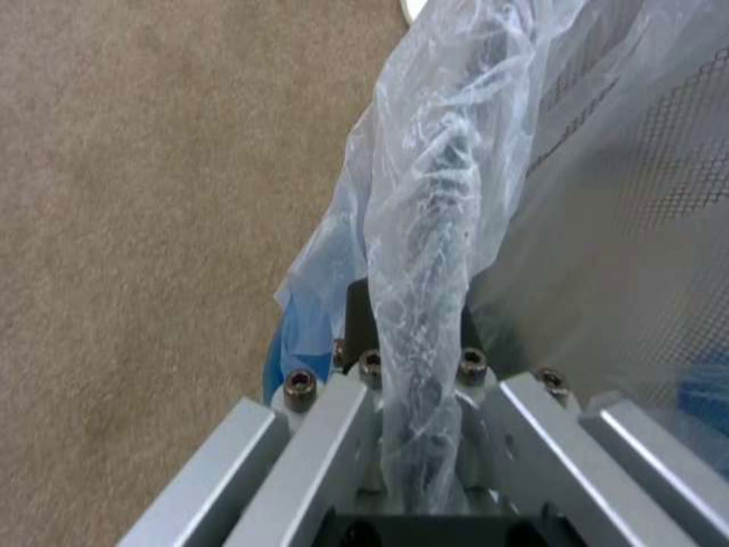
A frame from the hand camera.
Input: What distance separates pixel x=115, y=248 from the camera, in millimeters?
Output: 386 millimeters
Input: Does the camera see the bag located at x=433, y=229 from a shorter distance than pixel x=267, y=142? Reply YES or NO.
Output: YES
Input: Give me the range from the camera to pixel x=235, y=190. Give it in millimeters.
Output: 430 millimeters
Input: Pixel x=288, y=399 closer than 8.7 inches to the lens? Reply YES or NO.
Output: YES
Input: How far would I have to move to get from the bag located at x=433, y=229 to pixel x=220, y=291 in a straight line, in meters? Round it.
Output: 0.34 meters
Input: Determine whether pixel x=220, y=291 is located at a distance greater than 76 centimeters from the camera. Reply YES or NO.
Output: NO
